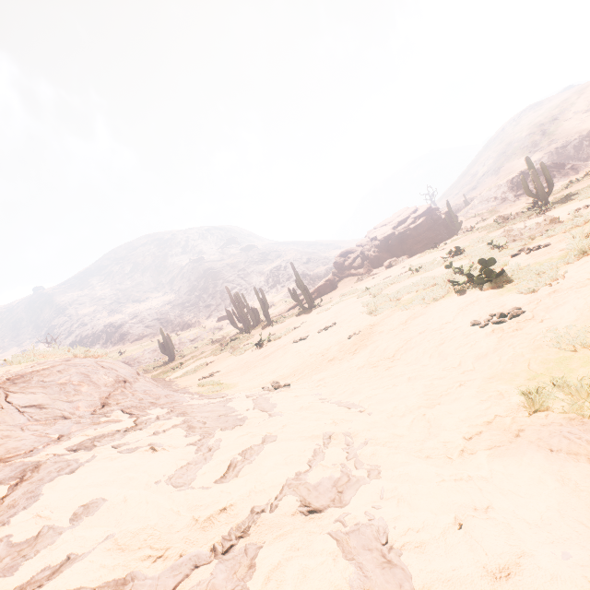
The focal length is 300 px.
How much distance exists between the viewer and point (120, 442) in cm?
248

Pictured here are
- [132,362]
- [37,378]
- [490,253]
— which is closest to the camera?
[37,378]

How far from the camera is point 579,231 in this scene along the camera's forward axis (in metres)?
6.55

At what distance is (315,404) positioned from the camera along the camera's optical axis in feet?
11.0

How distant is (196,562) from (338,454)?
1114mm

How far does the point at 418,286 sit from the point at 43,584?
10198mm

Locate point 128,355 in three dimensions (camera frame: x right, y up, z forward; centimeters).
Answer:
(-2223, -807, 3941)

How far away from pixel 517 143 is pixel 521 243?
244 ft

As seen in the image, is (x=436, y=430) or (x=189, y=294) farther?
(x=189, y=294)

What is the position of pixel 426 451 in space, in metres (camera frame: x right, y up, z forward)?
(0.89, -1.05, 1.99)

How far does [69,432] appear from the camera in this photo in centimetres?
276

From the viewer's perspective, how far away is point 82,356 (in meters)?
5.11

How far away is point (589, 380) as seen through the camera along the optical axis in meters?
2.20

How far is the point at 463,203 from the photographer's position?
195 ft

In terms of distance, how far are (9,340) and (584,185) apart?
113 metres

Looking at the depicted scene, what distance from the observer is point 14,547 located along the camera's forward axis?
1.30 metres

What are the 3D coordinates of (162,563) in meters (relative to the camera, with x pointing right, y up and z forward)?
(-0.54, -1.10, 1.20)

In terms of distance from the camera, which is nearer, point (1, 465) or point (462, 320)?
point (1, 465)

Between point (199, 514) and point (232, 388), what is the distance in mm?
6060

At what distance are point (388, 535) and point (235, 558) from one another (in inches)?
25.9

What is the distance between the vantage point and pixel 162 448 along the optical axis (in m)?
2.30

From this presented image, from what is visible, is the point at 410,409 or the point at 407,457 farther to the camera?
the point at 410,409

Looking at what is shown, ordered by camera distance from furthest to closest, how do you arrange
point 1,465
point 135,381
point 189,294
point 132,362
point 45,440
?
point 189,294 → point 132,362 → point 135,381 → point 45,440 → point 1,465
